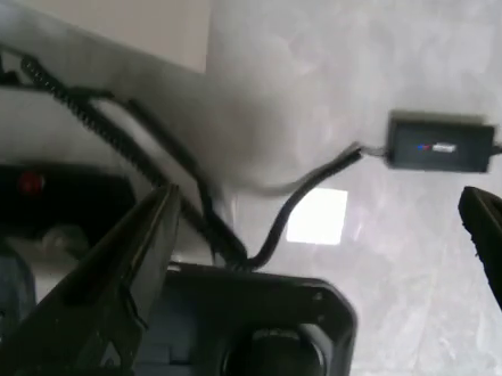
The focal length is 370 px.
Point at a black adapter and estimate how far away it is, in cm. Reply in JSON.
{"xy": [431, 146], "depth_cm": 76.1}
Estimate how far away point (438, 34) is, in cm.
72.7
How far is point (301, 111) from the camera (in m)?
0.755
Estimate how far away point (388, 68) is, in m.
0.739
